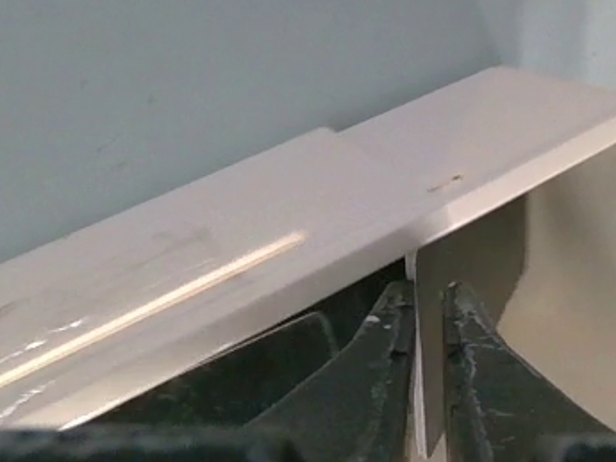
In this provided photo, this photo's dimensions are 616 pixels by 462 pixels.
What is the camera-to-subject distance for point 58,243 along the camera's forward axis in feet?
0.577

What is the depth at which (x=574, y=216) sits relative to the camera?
201mm

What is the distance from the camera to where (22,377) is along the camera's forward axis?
131 mm

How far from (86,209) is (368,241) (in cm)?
7.3

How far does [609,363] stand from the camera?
0.656 ft

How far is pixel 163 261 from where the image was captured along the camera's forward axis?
15.1 centimetres

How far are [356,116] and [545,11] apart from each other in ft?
0.203

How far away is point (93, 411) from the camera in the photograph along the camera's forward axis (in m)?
0.123

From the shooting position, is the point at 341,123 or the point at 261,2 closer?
the point at 261,2

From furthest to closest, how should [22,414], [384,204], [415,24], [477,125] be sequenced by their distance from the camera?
[415,24] → [477,125] → [384,204] → [22,414]

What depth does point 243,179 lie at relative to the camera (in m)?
0.176

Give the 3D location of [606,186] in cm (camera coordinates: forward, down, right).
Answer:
(18.6, -1.1, 7.6)

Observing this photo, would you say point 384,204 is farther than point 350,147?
No

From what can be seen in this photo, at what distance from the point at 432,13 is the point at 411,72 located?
0.052ft

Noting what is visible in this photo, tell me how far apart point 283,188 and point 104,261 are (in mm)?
38

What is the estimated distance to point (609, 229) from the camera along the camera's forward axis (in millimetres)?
192

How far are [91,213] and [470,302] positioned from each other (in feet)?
0.298

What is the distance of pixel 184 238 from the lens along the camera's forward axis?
0.158 meters

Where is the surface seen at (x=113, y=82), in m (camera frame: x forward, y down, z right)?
(0.169, -0.031, -0.040)

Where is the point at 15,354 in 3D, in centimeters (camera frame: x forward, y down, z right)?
(13.7, 2.0, -4.7)

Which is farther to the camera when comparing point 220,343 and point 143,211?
point 143,211

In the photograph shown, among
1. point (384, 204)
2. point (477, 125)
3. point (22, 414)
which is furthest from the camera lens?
point (477, 125)
